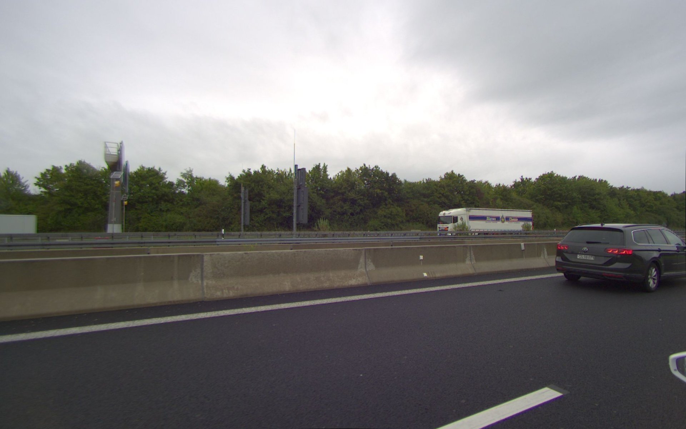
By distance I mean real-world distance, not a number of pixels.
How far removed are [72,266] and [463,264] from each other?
8.52m

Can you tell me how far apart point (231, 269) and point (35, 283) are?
2814 mm

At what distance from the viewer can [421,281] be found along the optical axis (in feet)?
26.6

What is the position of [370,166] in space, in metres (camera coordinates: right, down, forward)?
(4.73, -9.08, 66.24)

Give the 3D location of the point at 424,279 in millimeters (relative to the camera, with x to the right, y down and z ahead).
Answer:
(1937, 1463, 8644)

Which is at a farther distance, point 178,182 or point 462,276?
point 178,182

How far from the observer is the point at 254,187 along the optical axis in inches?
2233

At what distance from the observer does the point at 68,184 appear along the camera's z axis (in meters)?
52.4

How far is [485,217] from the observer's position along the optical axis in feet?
153

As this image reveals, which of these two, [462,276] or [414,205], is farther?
[414,205]

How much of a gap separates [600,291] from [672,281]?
3.32 meters

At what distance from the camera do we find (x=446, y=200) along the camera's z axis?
71.2 meters

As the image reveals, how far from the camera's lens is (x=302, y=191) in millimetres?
24714

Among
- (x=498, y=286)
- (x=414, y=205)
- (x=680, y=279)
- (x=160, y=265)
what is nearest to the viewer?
(x=160, y=265)

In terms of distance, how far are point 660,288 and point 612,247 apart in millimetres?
1734

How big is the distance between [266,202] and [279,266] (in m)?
51.1

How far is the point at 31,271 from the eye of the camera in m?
5.17

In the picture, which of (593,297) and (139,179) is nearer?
(593,297)

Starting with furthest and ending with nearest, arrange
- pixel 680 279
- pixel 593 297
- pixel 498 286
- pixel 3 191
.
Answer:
pixel 3 191 → pixel 680 279 → pixel 498 286 → pixel 593 297

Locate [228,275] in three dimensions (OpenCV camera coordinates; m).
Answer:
(-2.16, 1.03, 6.51)

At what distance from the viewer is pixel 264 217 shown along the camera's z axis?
57765mm

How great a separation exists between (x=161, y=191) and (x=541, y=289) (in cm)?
5922

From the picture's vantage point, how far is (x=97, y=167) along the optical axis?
56663 mm
